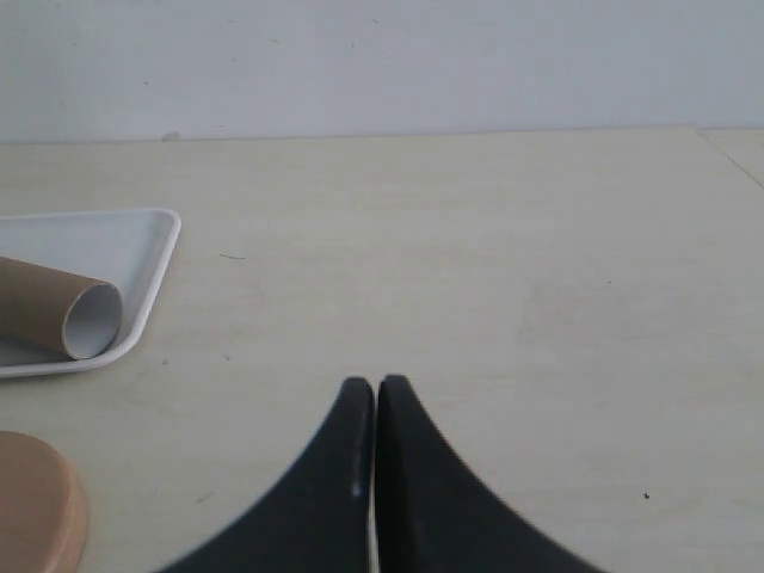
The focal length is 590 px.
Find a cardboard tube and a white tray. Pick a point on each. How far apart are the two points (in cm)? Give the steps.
Cardboard tube: at (67, 313), depth ≈ 35.6 cm
White tray: at (121, 247), depth ≈ 48.6 cm
Gap in the image plane ≈ 5.0 cm
Depth gap = 48.6 - 35.6 = 13.0 cm
Straight-line distance = √(gap in the image plane² + depth gap²) = √(5.0² + 13.0²) = 13.9 cm
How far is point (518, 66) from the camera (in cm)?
62.4
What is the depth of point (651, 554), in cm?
27.0
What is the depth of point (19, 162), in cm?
63.4
